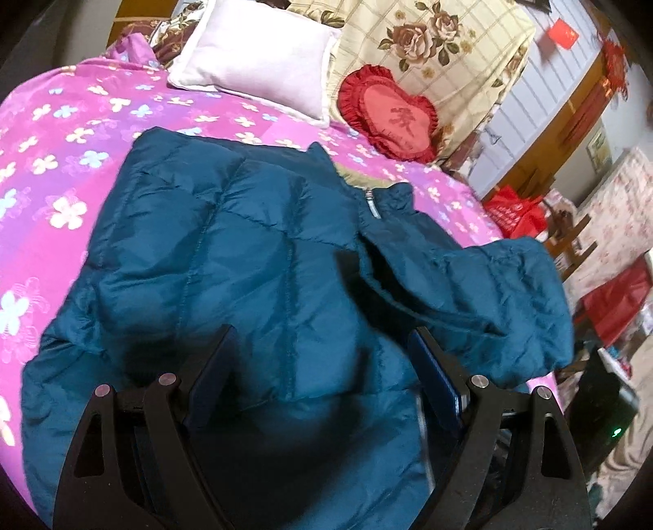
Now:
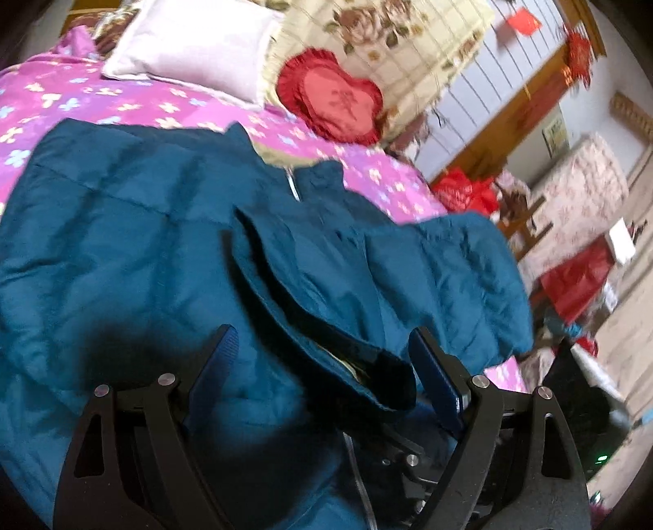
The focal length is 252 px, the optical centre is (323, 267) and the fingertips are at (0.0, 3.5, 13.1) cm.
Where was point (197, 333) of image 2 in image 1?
[322, 340]
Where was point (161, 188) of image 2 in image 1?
[276, 207]
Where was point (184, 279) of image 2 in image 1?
[307, 292]
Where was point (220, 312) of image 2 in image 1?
[341, 323]
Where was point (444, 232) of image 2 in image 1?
[505, 256]
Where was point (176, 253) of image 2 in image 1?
[297, 269]
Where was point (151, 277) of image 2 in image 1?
[278, 290]
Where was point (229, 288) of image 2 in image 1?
[347, 302]
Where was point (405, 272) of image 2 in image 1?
[477, 291]
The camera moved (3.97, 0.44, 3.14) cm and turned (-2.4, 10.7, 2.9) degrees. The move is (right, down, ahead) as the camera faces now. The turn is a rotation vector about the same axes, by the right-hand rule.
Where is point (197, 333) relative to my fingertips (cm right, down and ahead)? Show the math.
Match in image 1: (322, 340)
Lens distortion: too large to triangulate
Depth by eye ≈ 11.7 cm
Right of the camera ≈ -6.6 cm
Down from the camera ≈ 3.5 cm
Offset = (right, down, depth) - fingertips = (-6.6, 3.5, 11.7) - (0.0, 3.5, 13.1) = (-6.6, 0.0, -1.4) cm
Between the fingers? no
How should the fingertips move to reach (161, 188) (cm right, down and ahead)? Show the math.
Match in image 1: (276, 207)
Lens distortion: too large to triangulate
Depth by eye ≈ 14.3 cm
Right of the camera ≈ -11.3 cm
Down from the camera ≈ -5.5 cm
Offset = (right, down, depth) - fingertips = (-11.3, -5.5, 14.3) - (0.0, 3.5, 13.1) = (-11.3, -9.0, 1.2) cm
Between the fingers? no
